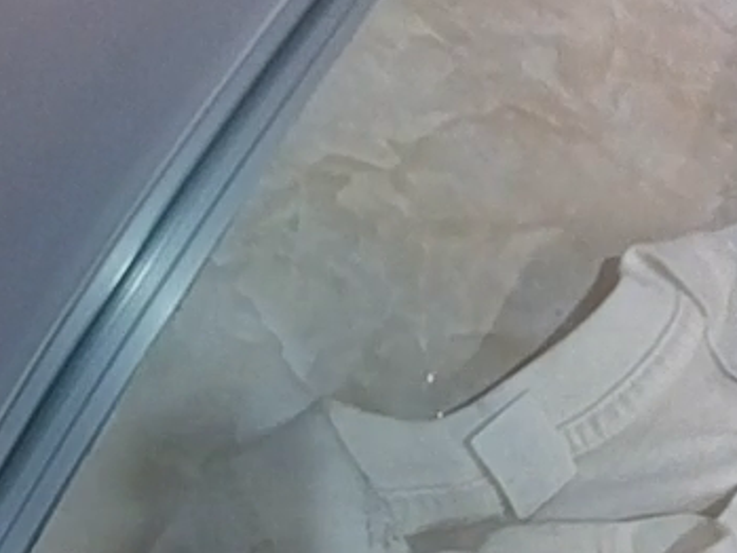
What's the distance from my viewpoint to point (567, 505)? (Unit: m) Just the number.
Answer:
0.180
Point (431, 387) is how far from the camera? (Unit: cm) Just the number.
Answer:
20.7
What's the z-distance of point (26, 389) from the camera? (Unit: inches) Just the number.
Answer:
8.3
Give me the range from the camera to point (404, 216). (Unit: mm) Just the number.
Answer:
223
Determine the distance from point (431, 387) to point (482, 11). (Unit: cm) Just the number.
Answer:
13.5
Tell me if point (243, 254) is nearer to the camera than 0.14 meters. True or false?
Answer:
false
